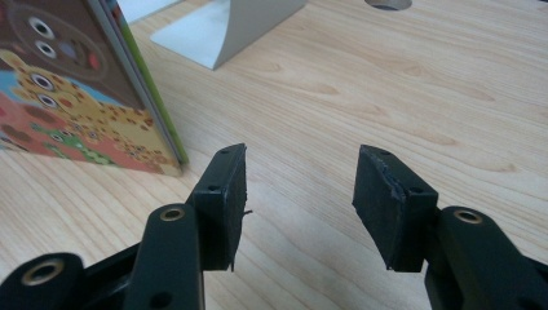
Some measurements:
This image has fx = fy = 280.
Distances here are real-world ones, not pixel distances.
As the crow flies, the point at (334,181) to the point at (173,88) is 14 centimeters.
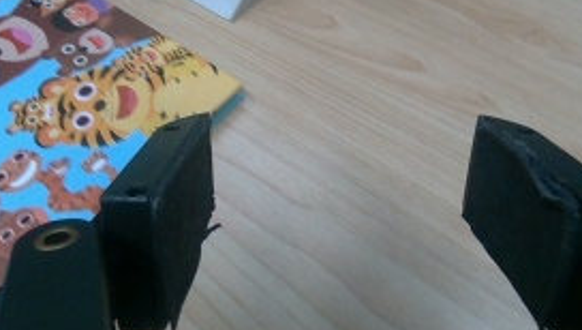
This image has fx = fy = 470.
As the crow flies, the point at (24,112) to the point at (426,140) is 17 centimeters.
